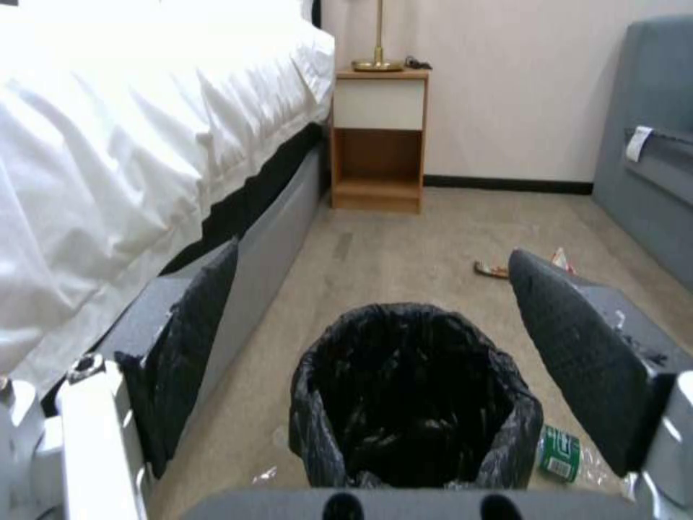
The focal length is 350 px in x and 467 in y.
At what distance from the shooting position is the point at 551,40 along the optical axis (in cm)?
155.1

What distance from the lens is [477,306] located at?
103.7cm

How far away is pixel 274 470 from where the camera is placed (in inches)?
25.35

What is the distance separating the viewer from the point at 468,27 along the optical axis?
62.82 inches

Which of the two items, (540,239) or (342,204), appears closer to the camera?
(540,239)

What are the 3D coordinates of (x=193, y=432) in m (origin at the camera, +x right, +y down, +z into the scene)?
(-0.306, 0.261, 0.703)

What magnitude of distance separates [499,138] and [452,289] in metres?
0.892

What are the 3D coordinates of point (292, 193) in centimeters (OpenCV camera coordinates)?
(-17.8, -16.2, 118.0)

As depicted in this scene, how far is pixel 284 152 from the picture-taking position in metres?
1.192

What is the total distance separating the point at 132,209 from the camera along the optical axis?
0.438 meters

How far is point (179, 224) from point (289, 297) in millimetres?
556

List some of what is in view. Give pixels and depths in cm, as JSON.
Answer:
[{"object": "bin", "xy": [416, 397], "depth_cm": 52.3}]

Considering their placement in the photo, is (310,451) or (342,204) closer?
(310,451)

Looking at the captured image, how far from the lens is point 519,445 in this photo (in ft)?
1.050

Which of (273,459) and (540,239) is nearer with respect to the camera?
(273,459)

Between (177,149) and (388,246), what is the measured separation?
0.910m

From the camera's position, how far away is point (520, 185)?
1753 mm

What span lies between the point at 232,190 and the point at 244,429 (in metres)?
0.364
